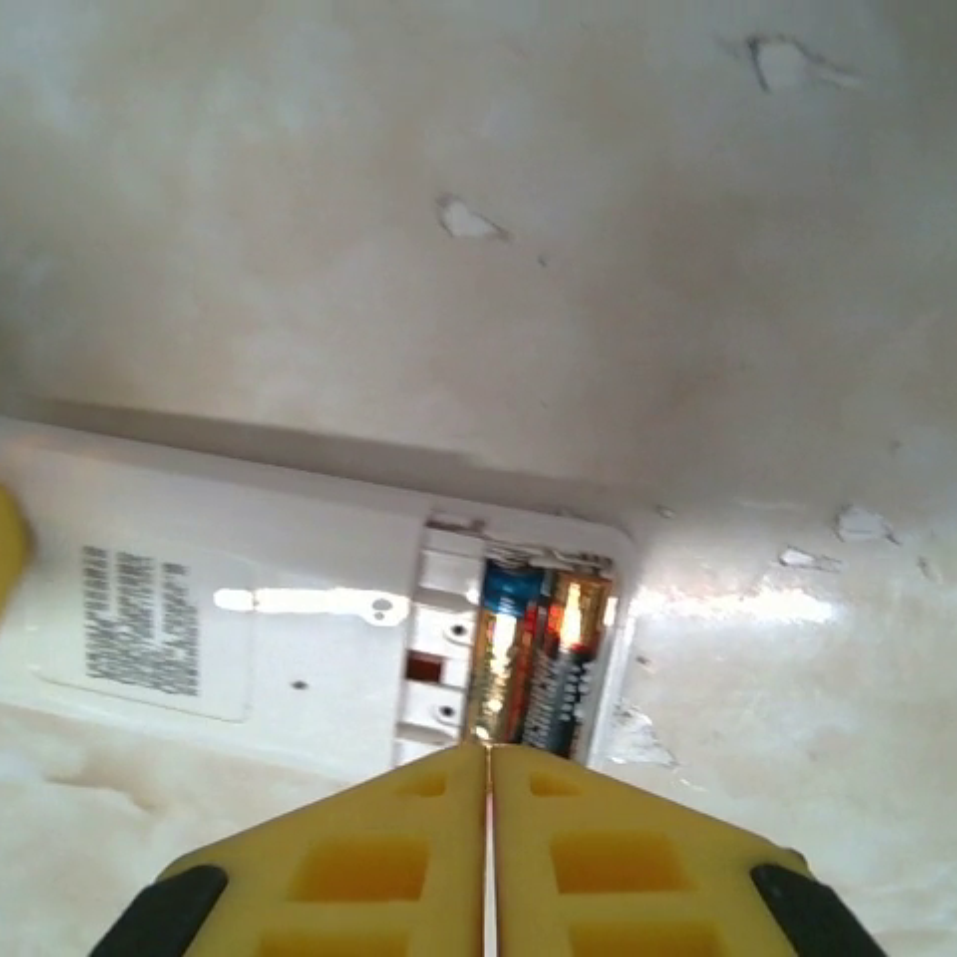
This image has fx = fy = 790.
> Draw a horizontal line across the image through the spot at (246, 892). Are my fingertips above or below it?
above
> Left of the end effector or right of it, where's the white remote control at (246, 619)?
left
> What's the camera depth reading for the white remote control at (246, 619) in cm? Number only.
13.0
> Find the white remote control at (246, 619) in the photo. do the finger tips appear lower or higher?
lower
